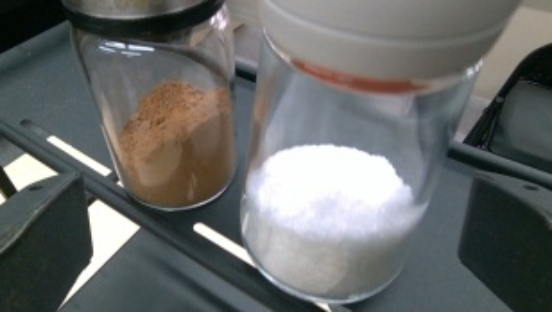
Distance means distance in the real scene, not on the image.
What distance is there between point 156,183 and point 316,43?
0.101 meters

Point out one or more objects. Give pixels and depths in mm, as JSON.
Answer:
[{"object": "salt jar", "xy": [348, 169], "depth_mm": 111}, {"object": "spice jar", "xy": [160, 86], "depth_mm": 136}]

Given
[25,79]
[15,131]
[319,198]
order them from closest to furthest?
1. [319,198]
2. [15,131]
3. [25,79]

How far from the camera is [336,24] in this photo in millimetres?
85

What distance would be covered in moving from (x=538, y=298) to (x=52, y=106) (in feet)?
0.808

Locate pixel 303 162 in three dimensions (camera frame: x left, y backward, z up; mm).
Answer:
(-8, -113, -2)

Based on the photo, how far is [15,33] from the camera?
121.4 cm

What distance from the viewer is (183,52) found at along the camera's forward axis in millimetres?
132

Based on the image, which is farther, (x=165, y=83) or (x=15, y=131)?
(x=15, y=131)

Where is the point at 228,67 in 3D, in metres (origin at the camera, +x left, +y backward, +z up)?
(0.019, -0.155, 0.035)

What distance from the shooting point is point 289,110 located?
10.7cm

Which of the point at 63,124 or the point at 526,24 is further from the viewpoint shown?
the point at 526,24

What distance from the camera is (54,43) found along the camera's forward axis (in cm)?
27.5

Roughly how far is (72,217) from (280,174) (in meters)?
0.060

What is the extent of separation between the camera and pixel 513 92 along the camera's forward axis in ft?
3.544

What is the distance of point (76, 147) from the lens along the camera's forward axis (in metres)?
0.206

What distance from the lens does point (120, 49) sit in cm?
12.5
